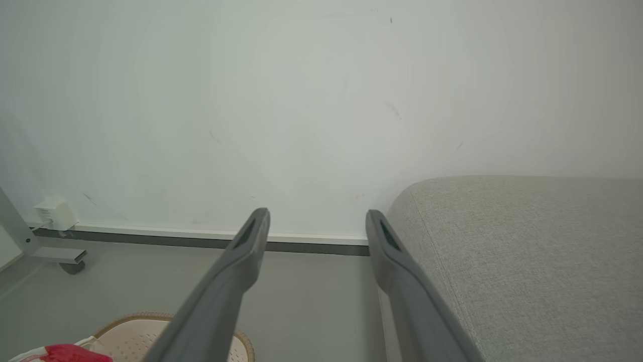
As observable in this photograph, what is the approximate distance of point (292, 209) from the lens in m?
0.689

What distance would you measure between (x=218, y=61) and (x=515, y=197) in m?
0.596

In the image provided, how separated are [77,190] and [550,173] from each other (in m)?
1.324

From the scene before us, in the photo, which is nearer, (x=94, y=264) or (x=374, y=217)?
(x=374, y=217)

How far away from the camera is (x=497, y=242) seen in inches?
10.97

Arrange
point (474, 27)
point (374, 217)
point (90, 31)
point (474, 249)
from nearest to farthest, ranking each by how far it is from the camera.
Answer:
point (374, 217) → point (474, 249) → point (474, 27) → point (90, 31)

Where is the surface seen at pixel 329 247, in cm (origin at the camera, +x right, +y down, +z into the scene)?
(2.9, 14.4, 74.2)

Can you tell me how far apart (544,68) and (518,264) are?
0.446m

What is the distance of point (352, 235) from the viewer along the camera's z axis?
2.349ft

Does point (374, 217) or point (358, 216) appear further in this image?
point (358, 216)

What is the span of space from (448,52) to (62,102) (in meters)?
0.919

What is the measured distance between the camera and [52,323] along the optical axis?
0.569 meters

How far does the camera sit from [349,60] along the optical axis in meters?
0.483

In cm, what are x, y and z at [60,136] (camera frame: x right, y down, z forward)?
(-71.9, -17.5, 63.7)

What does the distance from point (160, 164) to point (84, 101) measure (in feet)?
0.748

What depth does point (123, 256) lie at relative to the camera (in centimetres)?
76.8

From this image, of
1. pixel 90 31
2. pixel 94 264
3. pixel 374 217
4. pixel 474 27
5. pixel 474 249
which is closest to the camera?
pixel 374 217

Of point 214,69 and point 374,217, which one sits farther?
point 214,69

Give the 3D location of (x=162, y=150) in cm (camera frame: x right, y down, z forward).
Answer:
(-41.3, -13.0, 63.0)

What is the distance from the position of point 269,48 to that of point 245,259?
0.527 metres

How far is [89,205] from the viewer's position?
761 millimetres

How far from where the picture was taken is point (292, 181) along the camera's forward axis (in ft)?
2.103

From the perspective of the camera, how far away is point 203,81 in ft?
1.743
